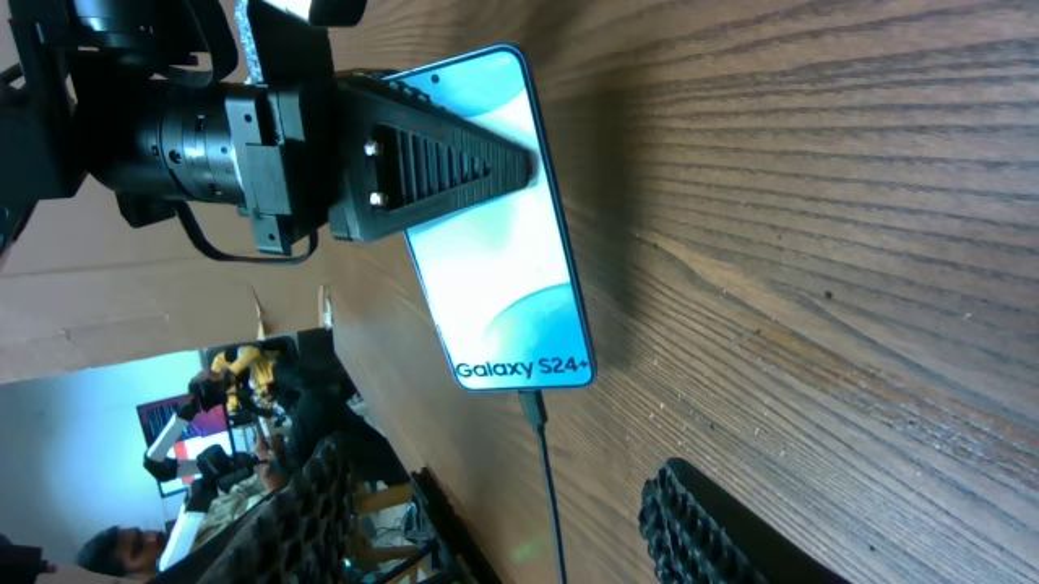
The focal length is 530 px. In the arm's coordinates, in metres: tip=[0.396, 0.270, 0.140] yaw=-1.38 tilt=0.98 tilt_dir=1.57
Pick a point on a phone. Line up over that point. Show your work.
Phone: pixel (492, 257)
Spot straight below the gripper: (887, 327)
Offset right in the picture ≈ -0.132 m
Offset up in the picture ≈ 0.009 m
Picture right, in the arm's axes = (cos(yaw), sin(yaw)) = (cos(-1.38), sin(-1.38)) = (0.190, -0.982)
Picture up, in the arm's axes = (-sin(yaw), cos(yaw)) = (0.982, 0.190)
Move = offset right * picture right + offset up * picture up = -0.132 * (0.190, -0.982) + 0.009 * (0.982, 0.190) = (-0.016, 0.131) m
Goal = tip + move = (0.396, 0.270) + (-0.016, 0.131) = (0.380, 0.401) m
Length of the move = sqrt((-0.016)^2 + 0.131^2) = 0.132 m
Already lined up (within 0.02 m)? 0.132 >= 0.02, so no
